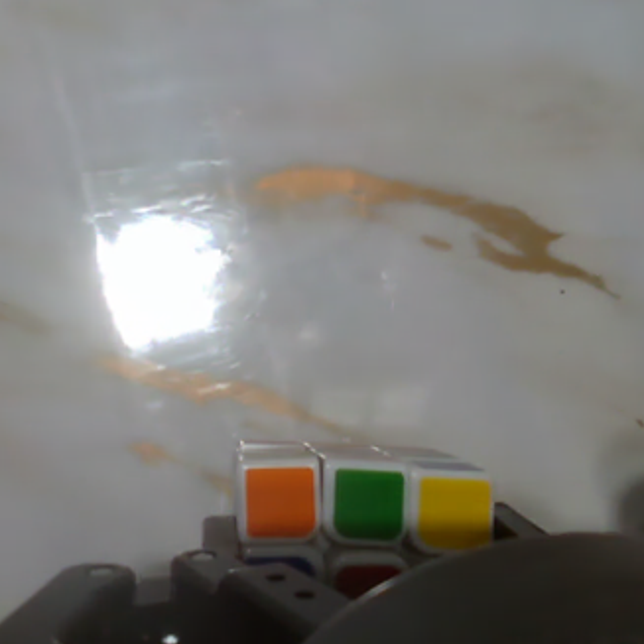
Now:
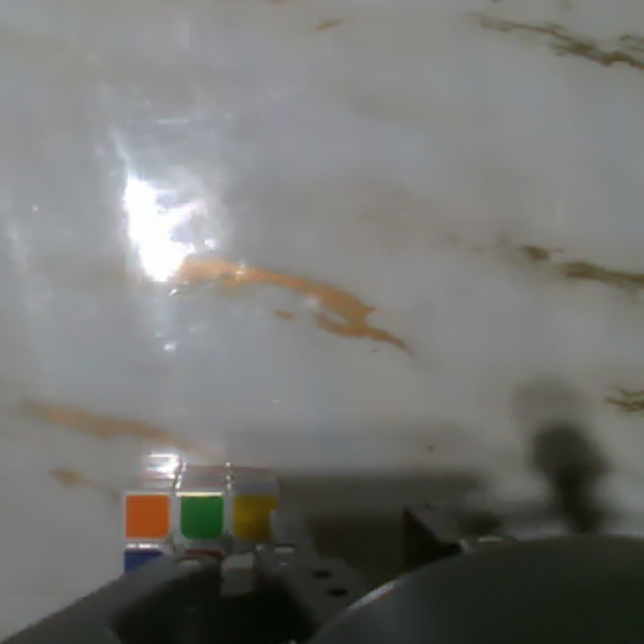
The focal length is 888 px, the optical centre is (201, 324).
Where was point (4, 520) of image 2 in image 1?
[64, 508]
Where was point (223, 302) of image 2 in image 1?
[356, 226]
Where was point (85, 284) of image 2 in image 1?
[176, 201]
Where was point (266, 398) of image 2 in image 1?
[413, 352]
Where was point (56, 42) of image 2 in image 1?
out of view
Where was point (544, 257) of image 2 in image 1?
out of view
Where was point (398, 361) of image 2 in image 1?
[590, 305]
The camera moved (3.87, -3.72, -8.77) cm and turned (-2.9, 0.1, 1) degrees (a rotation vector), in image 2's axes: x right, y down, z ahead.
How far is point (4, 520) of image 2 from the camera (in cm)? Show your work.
Match in image 1: (64, 508)
Lens distortion: small
Corrected for the turn = (64, 508) rotated by (2.9, -0.1, -1) degrees = (66, 464)
Parallax in x = 66 - 4 = 62 px
Pixels from centre = 66 - 201 = -135 px
Depth = (focal length · move right - pixels from centre · move ahead) / parallax = (888 · 3.87 - (-135) · (-8.77)) / 62 = (3436.56 - 1183.95) / 62 = 2252.61 / 62 = 36.3 cm
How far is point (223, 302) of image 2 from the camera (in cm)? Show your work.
Match in image 1: (356, 226)
Lens distortion: small
Corrected for the turn = (356, 226) rotated by (2.9, -0.1, -1) degrees = (353, 178)
Parallax in x = 353 - 223 = 130 px
Pixels from centre = 353 - 201 = 152 px
Depth = (focal length · move right - pixels from centre · move ahead) / parallax = (888 · 3.87 - 152 · (-8.77)) / 130 = (3436.56 - (-1333.04)) / 130 = 4769.6 / 130 = 36.7 cm
